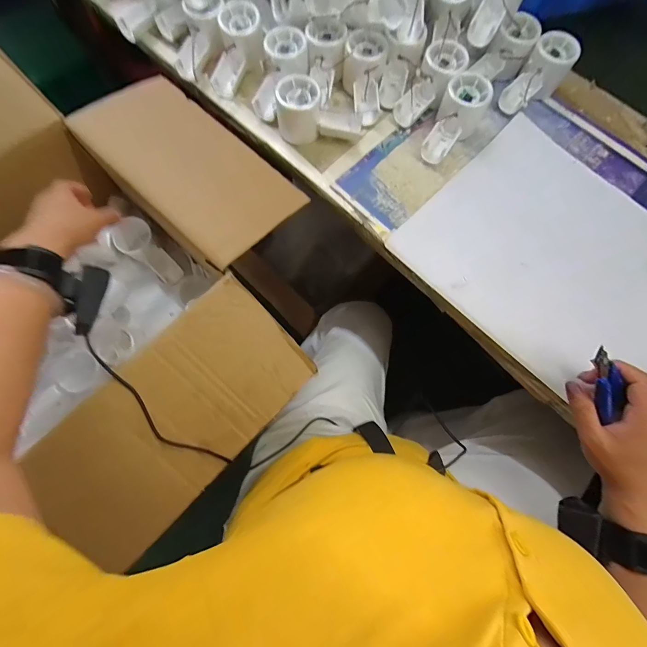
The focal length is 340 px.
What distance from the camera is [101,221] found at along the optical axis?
376 mm

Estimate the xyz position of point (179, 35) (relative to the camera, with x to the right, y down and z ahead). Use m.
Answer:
(-0.216, -0.431, 0.504)

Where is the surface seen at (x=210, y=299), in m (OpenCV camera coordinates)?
(-0.128, -0.027, 0.380)

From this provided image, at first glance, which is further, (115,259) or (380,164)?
(115,259)

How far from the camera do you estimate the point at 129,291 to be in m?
0.560

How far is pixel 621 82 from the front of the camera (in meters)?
0.663

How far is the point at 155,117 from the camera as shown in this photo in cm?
48.5

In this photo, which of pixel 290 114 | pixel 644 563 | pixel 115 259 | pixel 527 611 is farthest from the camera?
pixel 115 259

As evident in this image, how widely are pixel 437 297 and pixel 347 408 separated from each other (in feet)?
0.750

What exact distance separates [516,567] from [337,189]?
421mm

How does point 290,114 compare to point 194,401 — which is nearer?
point 194,401

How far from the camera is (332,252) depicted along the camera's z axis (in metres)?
0.915

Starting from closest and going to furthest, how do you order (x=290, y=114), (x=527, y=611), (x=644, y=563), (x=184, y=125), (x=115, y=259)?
(x=527, y=611) → (x=644, y=563) → (x=290, y=114) → (x=184, y=125) → (x=115, y=259)

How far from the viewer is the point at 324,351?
1.988 ft

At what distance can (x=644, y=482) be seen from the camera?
12.70 inches

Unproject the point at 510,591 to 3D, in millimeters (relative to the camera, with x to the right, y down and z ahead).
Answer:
(103, 148, 185)

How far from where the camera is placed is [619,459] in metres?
0.322

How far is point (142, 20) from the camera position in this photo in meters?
0.508

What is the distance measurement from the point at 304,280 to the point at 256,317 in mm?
545

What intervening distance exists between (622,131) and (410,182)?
347mm

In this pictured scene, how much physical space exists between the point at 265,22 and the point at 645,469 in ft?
2.403

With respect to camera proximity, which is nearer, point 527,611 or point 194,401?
point 527,611

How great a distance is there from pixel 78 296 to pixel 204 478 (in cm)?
23.3
